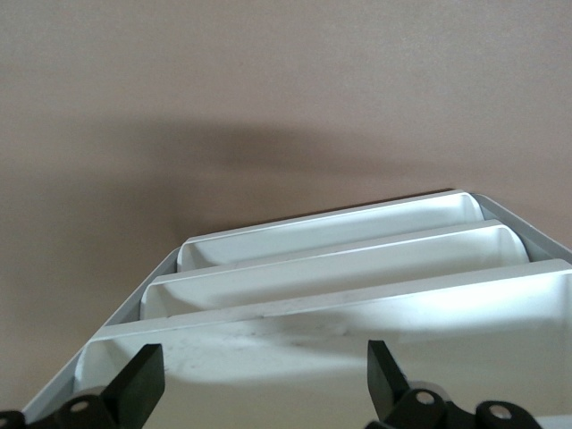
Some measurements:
Does the camera see pixel (296, 376) from a shorter distance than pixel (385, 220)?
Answer:
Yes.
I'd like the distance from the camera to pixel (217, 274). In centimeters, please.
Answer:
Approximately 25.6cm.
Is distance camera to pixel (145, 243) smaller than 76cm?
Answer:
Yes.
Which one is closer up, pixel (286, 320) or pixel (199, 179)?
Answer:
Pixel (286, 320), by the look of it.
What is the depth value of pixel (357, 355) (centimeters)?
Answer:
Depth: 17.5cm.
Could you tell me how far apart pixel (217, 274) and pixel (357, 355) really are (centimeters)?
Answer:
Close to 12.2cm.
